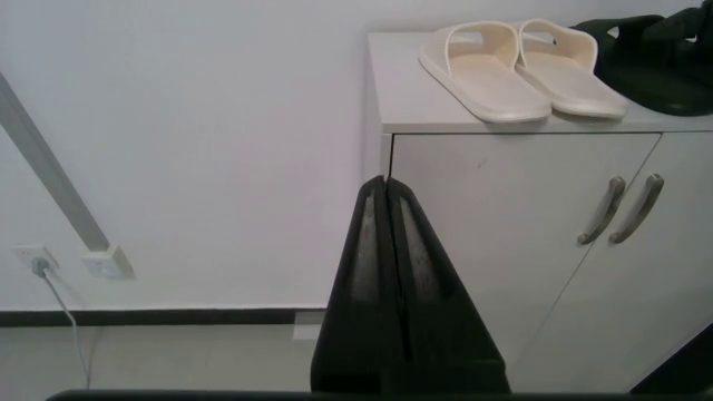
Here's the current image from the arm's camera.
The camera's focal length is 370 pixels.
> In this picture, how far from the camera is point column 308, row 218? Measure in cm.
It's about 65.6 centimeters away.
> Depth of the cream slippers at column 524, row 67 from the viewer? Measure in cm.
It's about 31.6 centimeters away.
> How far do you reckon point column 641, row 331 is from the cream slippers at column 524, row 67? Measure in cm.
~42.0 centimeters
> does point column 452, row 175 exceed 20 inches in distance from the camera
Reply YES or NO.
NO
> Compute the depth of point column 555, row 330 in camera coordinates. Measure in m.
It's about 0.483 meters away.
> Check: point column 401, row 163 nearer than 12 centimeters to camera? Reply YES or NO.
NO
